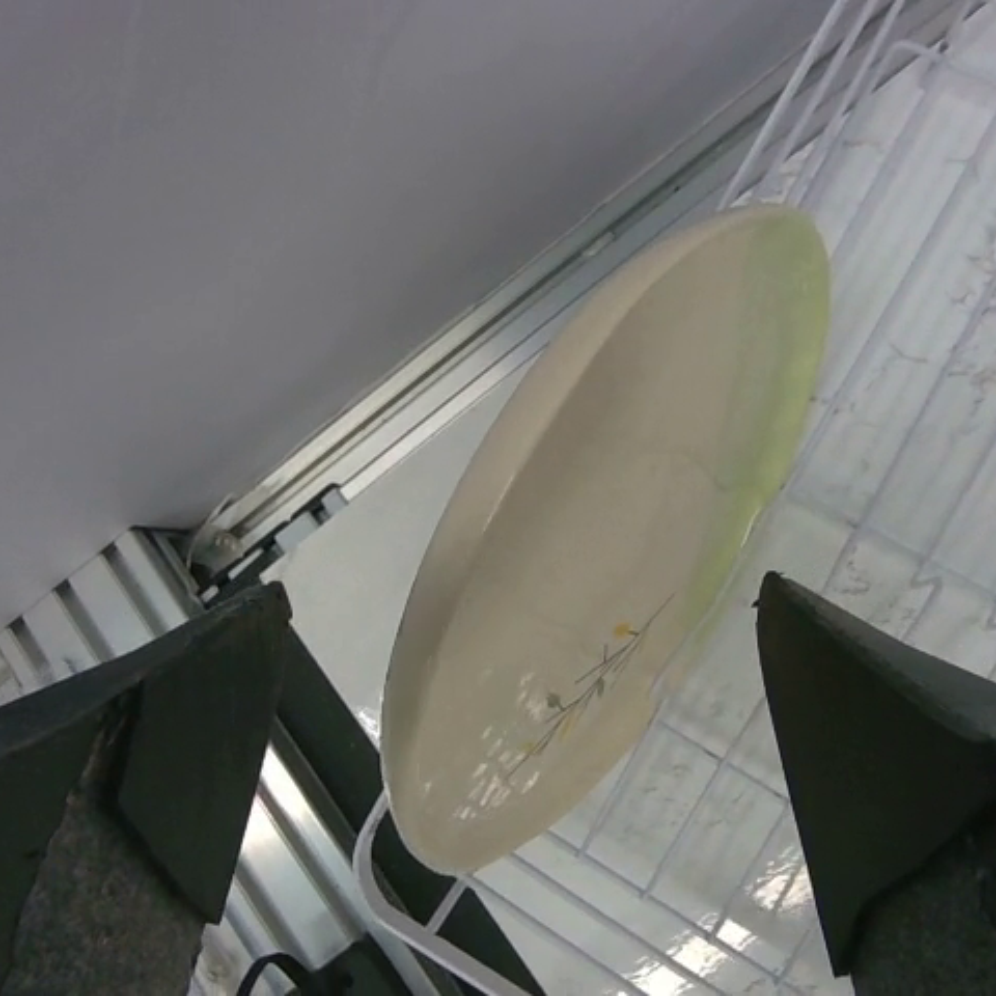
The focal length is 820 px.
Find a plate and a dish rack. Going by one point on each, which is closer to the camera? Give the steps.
Plate: at (606, 503), depth ≈ 20.8 cm
Dish rack: at (980, 499), depth ≈ 33.8 cm
Comparison: 20.8 < 33.8
Closer to the camera: plate
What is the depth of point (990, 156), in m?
0.350
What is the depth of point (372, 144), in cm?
26.2
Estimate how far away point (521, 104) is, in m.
0.295
